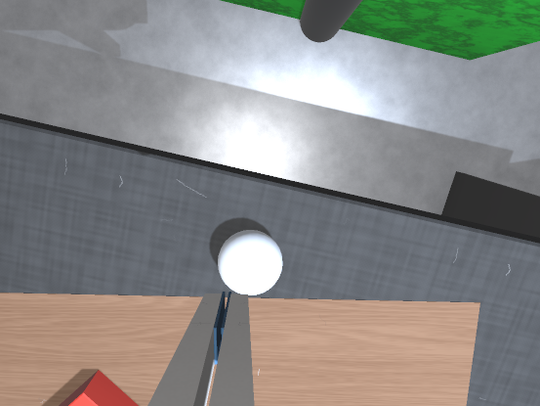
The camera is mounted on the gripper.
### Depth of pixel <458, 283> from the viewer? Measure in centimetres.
~27.7 cm

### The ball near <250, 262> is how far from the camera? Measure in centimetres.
~23.4 cm

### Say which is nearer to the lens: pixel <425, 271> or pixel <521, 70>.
pixel <425, 271>

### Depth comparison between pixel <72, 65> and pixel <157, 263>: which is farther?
pixel <72, 65>

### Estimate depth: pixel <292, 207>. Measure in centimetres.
~26.7 cm

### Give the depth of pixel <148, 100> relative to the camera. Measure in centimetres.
~96.3 cm

